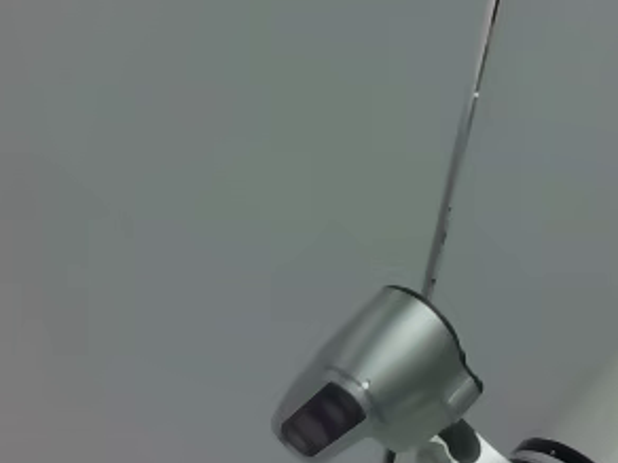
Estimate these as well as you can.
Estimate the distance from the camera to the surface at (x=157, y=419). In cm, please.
85.5cm
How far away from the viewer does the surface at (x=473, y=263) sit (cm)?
80.5cm
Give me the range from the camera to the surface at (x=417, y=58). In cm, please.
81.2cm
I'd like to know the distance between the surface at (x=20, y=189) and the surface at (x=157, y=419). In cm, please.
18.4cm
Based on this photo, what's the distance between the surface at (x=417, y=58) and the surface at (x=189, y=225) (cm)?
18.5cm
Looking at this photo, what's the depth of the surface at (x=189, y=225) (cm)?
84.8cm
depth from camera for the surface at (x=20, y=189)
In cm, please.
87.6cm
